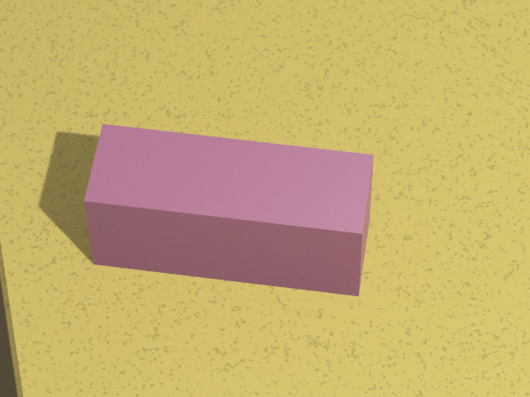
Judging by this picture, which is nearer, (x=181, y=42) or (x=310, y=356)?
(x=310, y=356)

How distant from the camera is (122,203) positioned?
2.238ft

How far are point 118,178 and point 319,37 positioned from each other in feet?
0.415

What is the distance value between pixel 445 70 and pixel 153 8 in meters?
0.119

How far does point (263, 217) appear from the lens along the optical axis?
0.678m

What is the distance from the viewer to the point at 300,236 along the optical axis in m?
0.681

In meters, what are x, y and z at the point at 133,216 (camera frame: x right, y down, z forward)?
(-0.046, 0.006, 0.686)

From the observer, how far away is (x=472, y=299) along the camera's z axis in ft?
2.320

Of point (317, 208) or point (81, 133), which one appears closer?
point (317, 208)

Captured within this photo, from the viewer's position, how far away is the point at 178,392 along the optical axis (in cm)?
68.7

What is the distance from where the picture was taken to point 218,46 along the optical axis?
773 mm

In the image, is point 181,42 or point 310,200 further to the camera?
point 181,42

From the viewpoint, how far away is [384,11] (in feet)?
2.568

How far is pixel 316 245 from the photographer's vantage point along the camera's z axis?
26.95 inches

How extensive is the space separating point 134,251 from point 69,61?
0.101 m

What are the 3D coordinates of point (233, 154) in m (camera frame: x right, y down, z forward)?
(-0.011, -0.016, 0.693)

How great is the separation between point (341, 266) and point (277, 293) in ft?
0.096

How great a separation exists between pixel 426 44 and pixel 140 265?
0.493 ft

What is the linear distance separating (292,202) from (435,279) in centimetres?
6.6

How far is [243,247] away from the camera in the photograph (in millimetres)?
693

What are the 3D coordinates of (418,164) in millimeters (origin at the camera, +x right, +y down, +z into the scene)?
(58, -13, 741)
